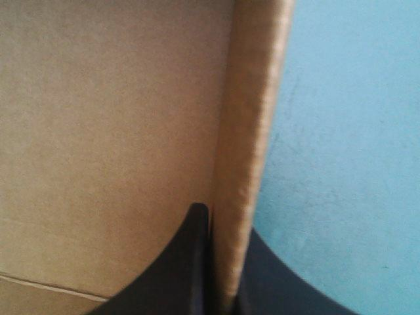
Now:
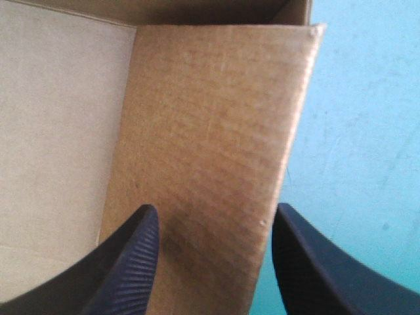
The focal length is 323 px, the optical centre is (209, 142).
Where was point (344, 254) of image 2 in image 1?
on the gripper
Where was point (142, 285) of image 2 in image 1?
on the gripper
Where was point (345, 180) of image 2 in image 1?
out of view
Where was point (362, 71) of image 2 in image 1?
out of view
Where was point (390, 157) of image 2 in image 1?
out of view
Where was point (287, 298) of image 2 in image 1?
on the gripper
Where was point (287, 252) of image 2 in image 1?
on the gripper
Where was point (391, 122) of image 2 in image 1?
out of view
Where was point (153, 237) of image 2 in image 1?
on the gripper
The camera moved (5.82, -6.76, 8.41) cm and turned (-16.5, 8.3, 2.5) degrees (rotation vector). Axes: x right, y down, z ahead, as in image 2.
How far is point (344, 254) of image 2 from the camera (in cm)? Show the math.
Match in image 1: it moves with the camera, so can't triangulate
Depth ≈ 8.4 cm
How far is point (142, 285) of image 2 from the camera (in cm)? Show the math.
Match in image 1: it moves with the camera, so can't triangulate
Depth ≈ 9.8 cm
